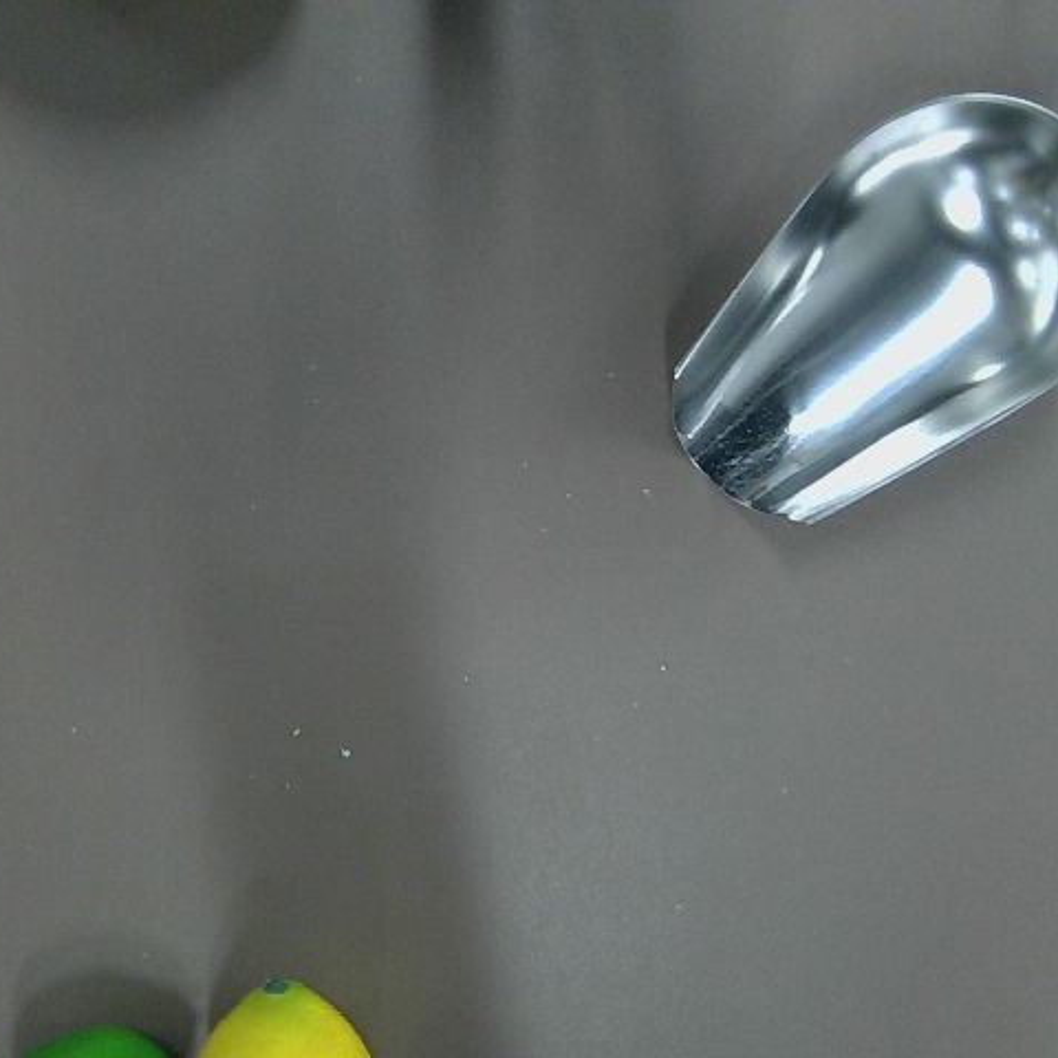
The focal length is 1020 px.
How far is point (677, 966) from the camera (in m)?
0.367
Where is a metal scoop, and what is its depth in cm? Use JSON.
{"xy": [948, 274], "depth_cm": 32.4}
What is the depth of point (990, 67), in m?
0.344
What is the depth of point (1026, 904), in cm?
36.0
